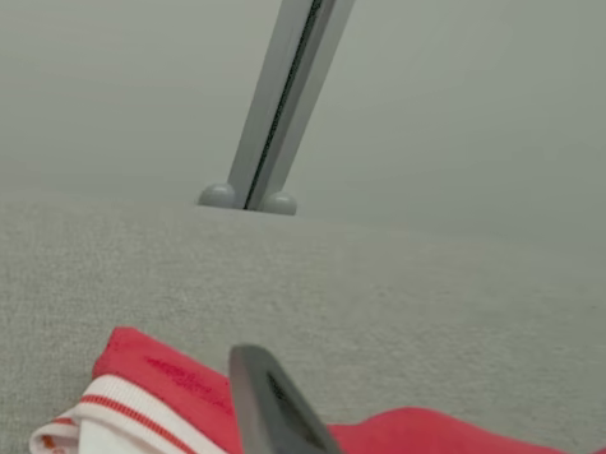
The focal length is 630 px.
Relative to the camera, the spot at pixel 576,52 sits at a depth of 76.7 cm.
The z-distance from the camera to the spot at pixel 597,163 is 85.5 cm.
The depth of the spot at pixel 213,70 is 65.5 cm.
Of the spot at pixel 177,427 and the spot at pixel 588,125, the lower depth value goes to the spot at pixel 177,427.
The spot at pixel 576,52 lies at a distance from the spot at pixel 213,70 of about 37.7 cm.
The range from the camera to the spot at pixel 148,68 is 62.9 cm.
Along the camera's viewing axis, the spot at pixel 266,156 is 74.6 cm out.
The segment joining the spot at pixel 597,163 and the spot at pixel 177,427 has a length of 79.0 cm.
